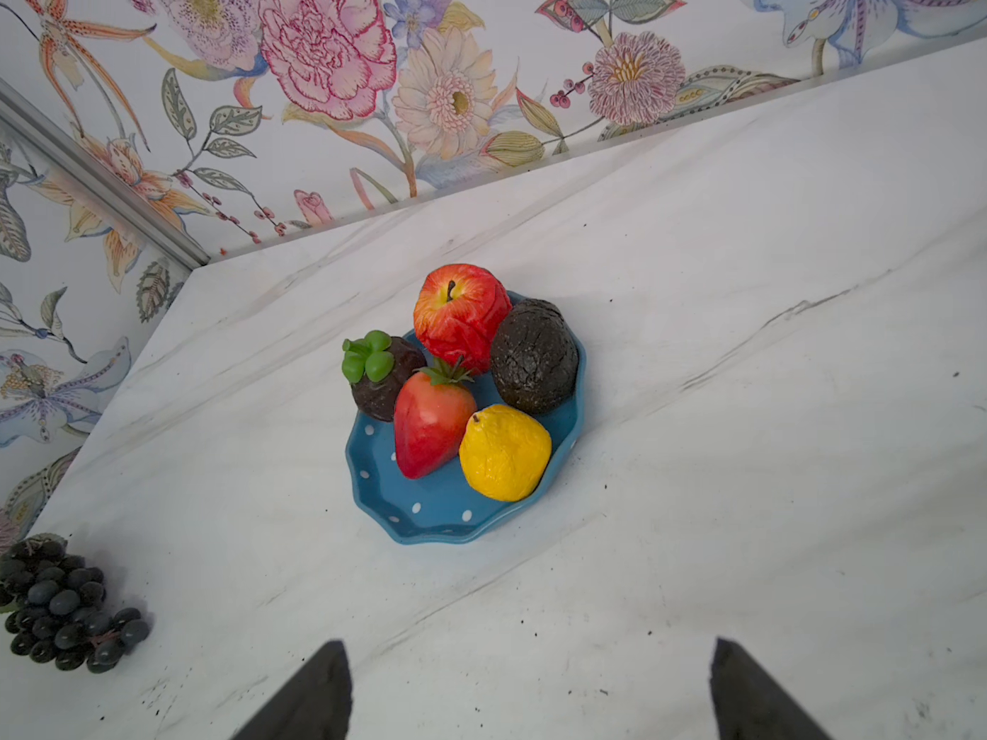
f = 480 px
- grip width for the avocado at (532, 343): 5.7 cm.
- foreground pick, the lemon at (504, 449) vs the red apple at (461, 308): The lemon.
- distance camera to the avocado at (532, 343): 29.6 cm.
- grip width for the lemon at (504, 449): 5.2 cm.
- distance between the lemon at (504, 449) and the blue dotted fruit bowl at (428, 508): 9.1 cm.
